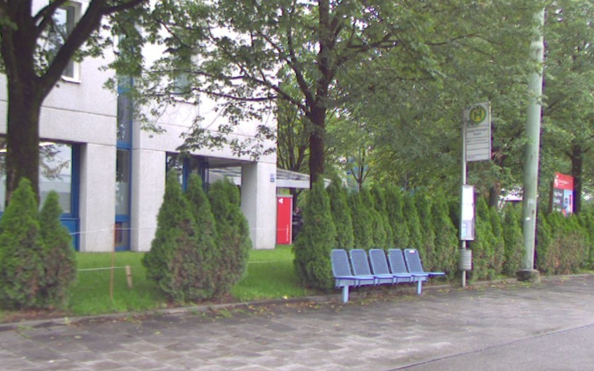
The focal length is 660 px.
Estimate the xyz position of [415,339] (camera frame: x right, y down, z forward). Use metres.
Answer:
(1.30, 1.68, 7.84)

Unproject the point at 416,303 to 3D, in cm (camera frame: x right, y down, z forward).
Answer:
(179, 177, 1079)

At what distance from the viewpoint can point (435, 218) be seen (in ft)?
44.0

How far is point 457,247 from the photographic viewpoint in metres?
13.7

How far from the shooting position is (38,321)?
6.64m

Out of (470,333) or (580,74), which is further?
(580,74)

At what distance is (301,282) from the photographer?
420 inches

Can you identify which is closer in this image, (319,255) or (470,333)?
(470,333)

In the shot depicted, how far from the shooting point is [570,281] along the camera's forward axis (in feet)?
53.1

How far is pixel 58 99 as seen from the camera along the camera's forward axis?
16.4 m

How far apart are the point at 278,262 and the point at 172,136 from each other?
23.4 ft

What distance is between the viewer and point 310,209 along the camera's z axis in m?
10.6

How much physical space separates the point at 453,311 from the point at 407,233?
2.12 meters

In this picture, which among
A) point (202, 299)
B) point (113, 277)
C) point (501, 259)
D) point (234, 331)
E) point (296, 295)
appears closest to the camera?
point (234, 331)

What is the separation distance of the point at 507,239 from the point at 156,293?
9.74 meters

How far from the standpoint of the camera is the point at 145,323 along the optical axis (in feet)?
24.0

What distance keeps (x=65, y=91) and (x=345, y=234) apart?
30.7 ft

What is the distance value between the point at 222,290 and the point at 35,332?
3.01 m

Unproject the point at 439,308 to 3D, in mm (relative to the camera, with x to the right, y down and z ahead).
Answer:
(2082, 1796, 10587)

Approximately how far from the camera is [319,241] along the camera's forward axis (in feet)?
34.3

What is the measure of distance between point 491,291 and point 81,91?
35.4 ft

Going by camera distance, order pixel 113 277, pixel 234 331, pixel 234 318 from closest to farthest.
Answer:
pixel 234 331, pixel 234 318, pixel 113 277

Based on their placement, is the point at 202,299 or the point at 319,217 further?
the point at 319,217
